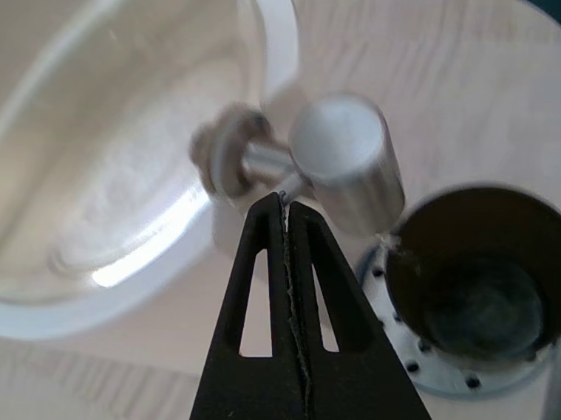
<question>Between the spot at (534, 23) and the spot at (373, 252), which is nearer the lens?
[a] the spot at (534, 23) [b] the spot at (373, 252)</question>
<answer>b</answer>
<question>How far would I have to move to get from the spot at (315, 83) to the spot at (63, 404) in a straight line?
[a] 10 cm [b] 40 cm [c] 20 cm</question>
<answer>b</answer>
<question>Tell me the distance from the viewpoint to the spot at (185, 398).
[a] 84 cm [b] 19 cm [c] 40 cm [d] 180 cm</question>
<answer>c</answer>
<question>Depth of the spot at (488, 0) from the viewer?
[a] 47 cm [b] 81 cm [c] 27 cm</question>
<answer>a</answer>
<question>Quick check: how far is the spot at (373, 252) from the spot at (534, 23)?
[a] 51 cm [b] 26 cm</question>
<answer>b</answer>
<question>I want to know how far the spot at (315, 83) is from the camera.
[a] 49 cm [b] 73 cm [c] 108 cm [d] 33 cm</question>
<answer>a</answer>
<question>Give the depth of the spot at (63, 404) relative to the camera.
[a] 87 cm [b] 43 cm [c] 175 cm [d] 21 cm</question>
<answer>b</answer>
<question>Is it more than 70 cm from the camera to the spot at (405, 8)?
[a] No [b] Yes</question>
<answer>a</answer>
